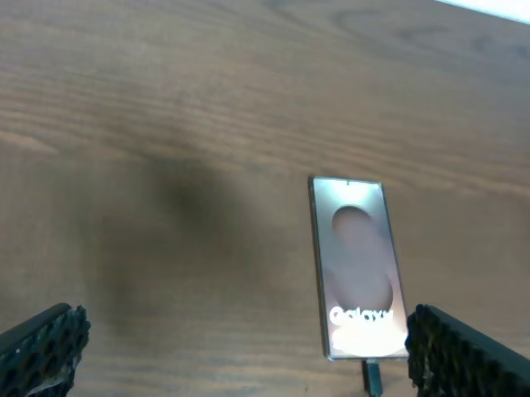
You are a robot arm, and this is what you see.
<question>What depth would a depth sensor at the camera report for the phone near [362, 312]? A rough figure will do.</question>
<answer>approximately 299 millimeters</answer>
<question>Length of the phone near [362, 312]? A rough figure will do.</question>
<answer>approximately 160 millimeters</answer>
